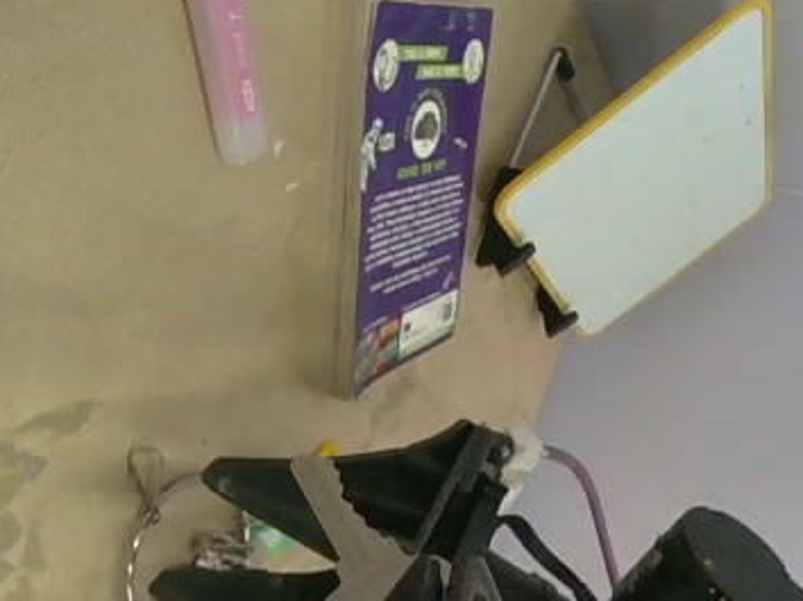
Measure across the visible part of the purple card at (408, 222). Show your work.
Actual span ~ 19.3 cm
Edge pixels: (393, 367), (433, 4)
Span in pixels = sqrt((433 - 393)**2 + (367 - 4)**2) = 365 px
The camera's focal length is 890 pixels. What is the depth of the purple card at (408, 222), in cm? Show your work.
Depth = focal length * actual span / span in pixels = 890 * 19.3 / 365 = 47.1 cm
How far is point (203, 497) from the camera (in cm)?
42.7
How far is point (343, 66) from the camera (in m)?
0.40
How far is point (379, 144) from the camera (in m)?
0.43
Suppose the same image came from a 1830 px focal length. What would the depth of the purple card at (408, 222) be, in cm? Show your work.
Depth = focal length * actual span / span in pixels = 1830 * 19.3 / 365 = 96.8 cm
